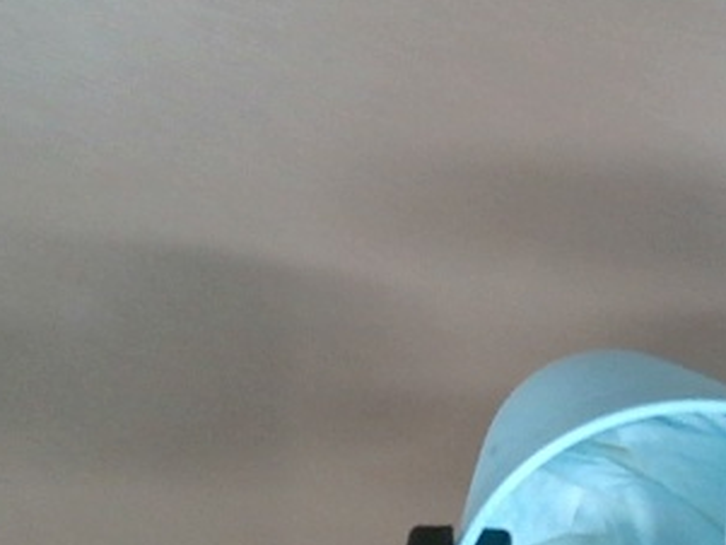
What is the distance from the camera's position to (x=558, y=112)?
0.958 ft

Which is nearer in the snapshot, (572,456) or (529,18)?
(572,456)

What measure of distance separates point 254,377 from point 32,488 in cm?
7.9

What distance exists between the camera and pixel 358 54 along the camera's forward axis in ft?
0.955

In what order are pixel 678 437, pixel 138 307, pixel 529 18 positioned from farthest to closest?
pixel 138 307 → pixel 529 18 → pixel 678 437

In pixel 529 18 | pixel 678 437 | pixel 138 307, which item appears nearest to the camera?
pixel 678 437

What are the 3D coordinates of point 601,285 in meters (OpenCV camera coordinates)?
(0.079, 0.004, 0.302)

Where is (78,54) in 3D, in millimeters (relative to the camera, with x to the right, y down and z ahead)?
(-83, -65, 295)

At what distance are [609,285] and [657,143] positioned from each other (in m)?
0.049

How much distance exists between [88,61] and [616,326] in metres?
0.184

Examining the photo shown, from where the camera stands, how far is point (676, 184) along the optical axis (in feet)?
0.966

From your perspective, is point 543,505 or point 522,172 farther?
point 522,172

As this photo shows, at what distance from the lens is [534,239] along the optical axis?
30.0cm

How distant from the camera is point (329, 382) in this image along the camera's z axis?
311mm

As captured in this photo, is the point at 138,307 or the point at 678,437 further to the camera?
the point at 138,307

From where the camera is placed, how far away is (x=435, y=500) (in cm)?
31.7

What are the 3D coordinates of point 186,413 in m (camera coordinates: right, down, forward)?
(-0.055, 0.045, 0.314)

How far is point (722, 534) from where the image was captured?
180 millimetres

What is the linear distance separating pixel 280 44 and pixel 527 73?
0.076 m

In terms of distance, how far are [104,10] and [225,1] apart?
0.035 metres

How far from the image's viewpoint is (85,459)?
12.52 inches

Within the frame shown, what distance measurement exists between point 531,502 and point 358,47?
15.9 centimetres

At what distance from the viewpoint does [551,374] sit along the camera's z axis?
0.215 meters
